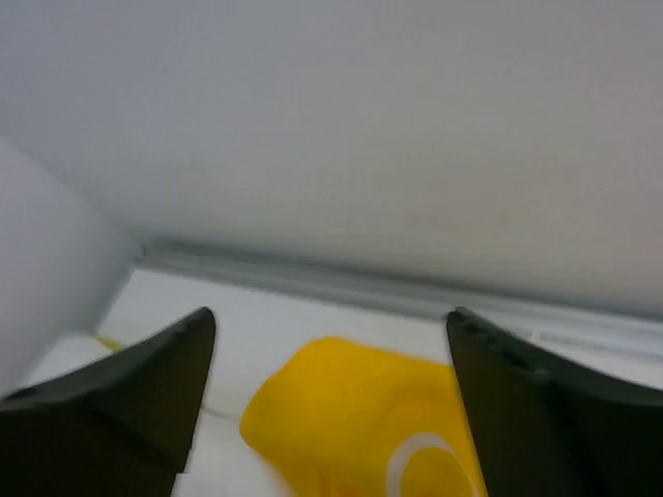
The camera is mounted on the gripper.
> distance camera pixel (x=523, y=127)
Somewhere near 33.7 centimetres.
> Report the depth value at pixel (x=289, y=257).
It's 68.9 centimetres away.
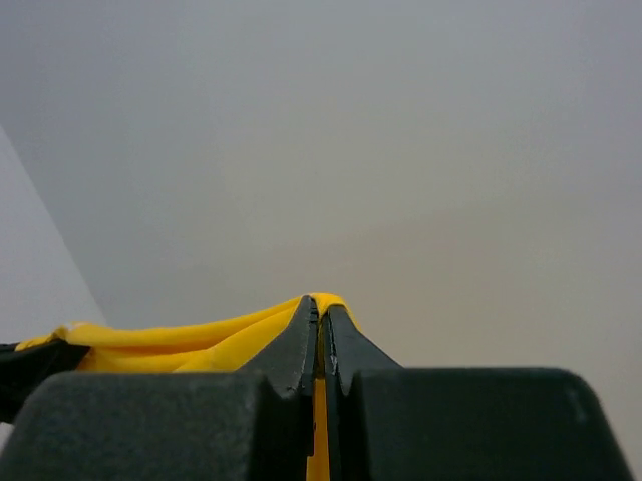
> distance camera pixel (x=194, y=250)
Somewhere near 74.7 centimetres.
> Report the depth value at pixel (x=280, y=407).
It's 4.3 centimetres away.
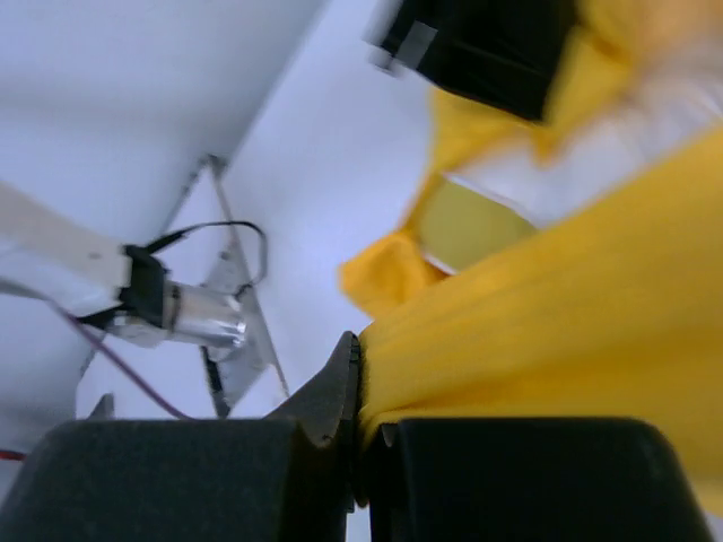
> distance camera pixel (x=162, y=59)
Somewhere near 63.2 centimetres.
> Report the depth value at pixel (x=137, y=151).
It's 70.8 centimetres away.
